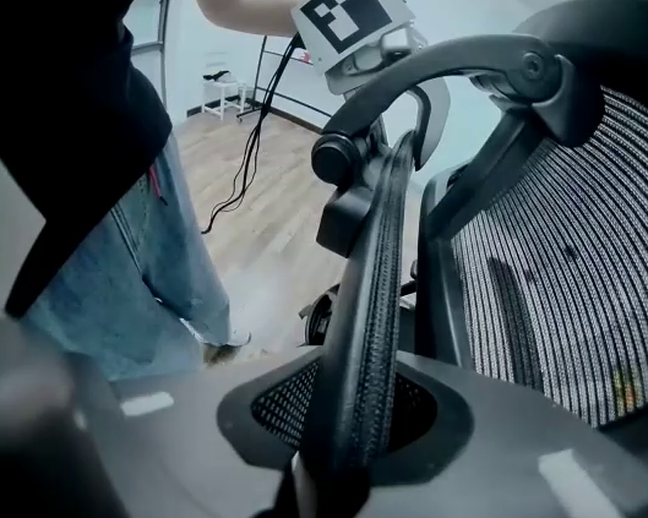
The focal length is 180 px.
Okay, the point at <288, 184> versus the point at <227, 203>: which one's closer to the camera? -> The point at <227, 203>.
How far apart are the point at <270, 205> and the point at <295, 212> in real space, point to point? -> 0.20 meters.
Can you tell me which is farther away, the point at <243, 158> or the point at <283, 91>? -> The point at <283, 91>.
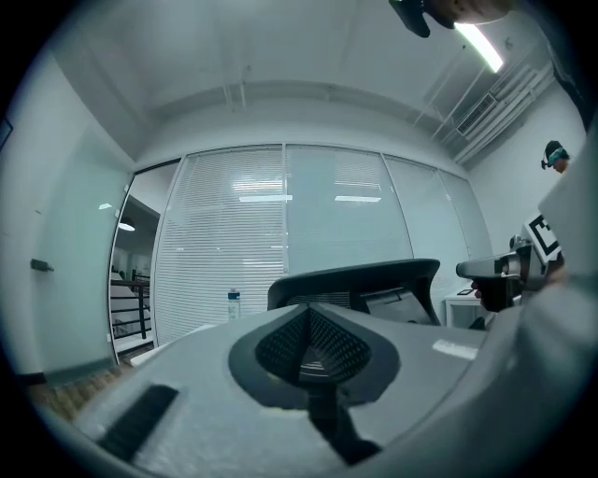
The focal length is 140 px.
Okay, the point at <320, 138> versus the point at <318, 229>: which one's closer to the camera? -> The point at <318, 229>.
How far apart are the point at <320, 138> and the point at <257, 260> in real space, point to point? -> 1.34 meters.
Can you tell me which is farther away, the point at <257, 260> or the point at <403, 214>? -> The point at <403, 214>.
